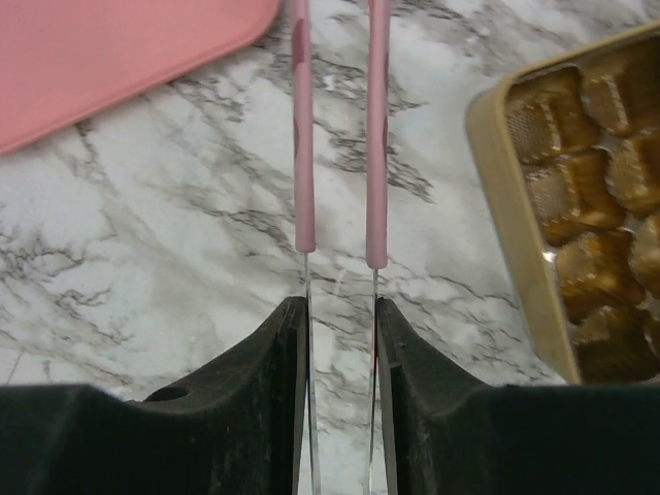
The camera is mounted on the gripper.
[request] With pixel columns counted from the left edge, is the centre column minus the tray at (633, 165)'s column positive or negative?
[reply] negative
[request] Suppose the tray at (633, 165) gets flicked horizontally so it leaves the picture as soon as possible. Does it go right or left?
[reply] right
